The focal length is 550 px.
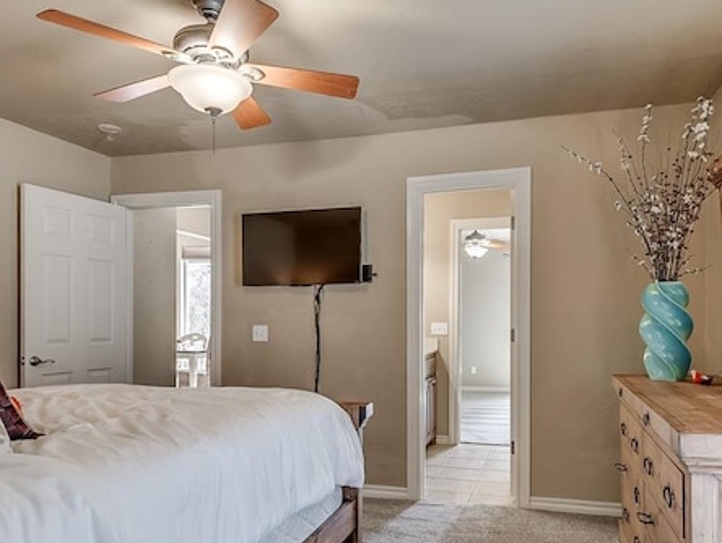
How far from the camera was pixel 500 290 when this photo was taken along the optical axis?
26.7ft

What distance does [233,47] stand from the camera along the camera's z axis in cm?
205

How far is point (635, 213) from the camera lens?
9.13 feet

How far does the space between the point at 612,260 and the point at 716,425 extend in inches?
76.7

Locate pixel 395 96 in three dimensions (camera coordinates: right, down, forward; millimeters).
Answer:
(203, -965, 3068)

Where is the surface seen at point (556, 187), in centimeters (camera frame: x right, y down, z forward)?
(122, -52, 332)

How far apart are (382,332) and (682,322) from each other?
1.87 metres

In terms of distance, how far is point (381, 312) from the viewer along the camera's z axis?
12.1ft

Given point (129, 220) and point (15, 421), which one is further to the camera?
point (129, 220)

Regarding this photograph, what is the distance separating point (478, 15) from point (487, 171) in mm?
1378

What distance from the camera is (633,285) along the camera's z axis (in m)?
3.13

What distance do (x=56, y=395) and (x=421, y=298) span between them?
82.4 inches

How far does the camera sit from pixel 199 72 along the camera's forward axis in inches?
82.1

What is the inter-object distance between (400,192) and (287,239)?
86 centimetres

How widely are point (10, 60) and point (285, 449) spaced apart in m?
2.28

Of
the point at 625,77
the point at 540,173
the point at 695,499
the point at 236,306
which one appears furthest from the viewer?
the point at 236,306

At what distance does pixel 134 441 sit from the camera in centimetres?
154

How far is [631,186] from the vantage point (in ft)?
10.3

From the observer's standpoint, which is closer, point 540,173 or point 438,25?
point 438,25

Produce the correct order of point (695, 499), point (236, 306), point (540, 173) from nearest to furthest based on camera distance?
point (695, 499)
point (540, 173)
point (236, 306)

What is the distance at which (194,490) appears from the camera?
4.94 ft

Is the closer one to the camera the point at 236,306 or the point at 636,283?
the point at 636,283

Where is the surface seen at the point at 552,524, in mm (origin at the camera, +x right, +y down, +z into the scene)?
(1091, 1440, 2996)
